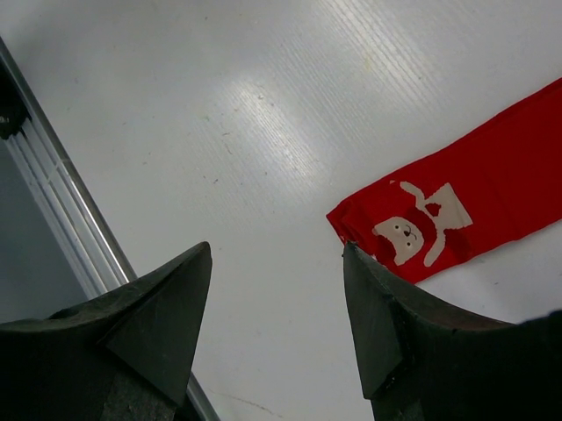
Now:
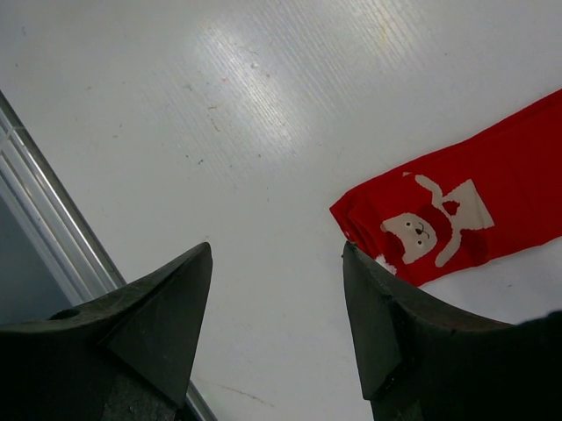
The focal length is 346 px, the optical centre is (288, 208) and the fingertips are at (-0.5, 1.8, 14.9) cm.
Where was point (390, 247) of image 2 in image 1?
[382, 250]
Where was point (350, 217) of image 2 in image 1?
[345, 222]
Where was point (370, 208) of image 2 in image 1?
[362, 214]
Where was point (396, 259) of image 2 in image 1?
[388, 261]
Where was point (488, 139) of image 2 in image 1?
[462, 147]
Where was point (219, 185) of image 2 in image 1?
[231, 201]
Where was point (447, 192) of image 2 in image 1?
[428, 195]
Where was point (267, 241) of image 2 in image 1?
[272, 249]
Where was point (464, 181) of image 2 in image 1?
[442, 184]
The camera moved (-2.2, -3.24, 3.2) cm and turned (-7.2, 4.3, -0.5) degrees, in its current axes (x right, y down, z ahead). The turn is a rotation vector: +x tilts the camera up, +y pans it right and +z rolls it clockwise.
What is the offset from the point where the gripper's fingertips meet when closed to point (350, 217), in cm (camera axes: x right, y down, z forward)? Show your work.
In image 1: (345, 222)
Lens distortion: small
With the camera's turn undone = (345, 222) rotated by (7.2, -4.3, 0.5) degrees = (319, 179)
Disparity in y = 179 - 217 = -38 px
Pixels from centre = 179 - 208 = -29 px
Depth = (focal length · move down - pixels from centre · move ahead) / disparity = (346 · (-3.24) - (-29) · 3.2) / (-38) = (-1121.04 - (-92.8)) / (-38) = -1028.24 / (-38) = 27.1 cm
Right of the camera = (x - centre x) · depth / focal length = (350 - 288) · 27.1 / 346 = 4.9 cm
Down from the camera = (y - centre y) · depth / focal length = (217 - 208) · 27.1 / 346 = 0.7 cm
Offset = (right, down, depth) - fingertips = (4.9, 0.7, 27.1) - (-0.5, 1.8, 14.9) = (5.4, -1.1, 12.2) cm
Between the fingers? no
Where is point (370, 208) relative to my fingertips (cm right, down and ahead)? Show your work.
In image 1: (362, 214)
Lens distortion: small
With the camera's turn undone = (362, 214) rotated by (7.2, -4.3, 0.5) degrees = (336, 171)
Disparity in y = 171 - 208 = -37 px
Pixels from centre = 171 - 208 = -37 px
Depth = (focal length · move down - pixels from centre · move ahead) / disparity = (346 · (-3.24) - (-37) · 3.2) / (-37) = (-1121.04 - (-118.4)) / (-37) = -1002.64 / (-37) = 27.1 cm
Right of the camera = (x - centre x) · depth / focal length = (370 - 288) · 27.1 / 346 = 6.4 cm
Down from the camera = (y - centre y) · depth / focal length = (208 - 208) · 27.1 / 346 = 0.0 cm
Offset = (right, down, depth) - fingertips = (6.4, 0.0, 27.1) - (-0.5, 1.8, 14.9) = (6.9, -1.8, 12.2) cm
Between the fingers? no
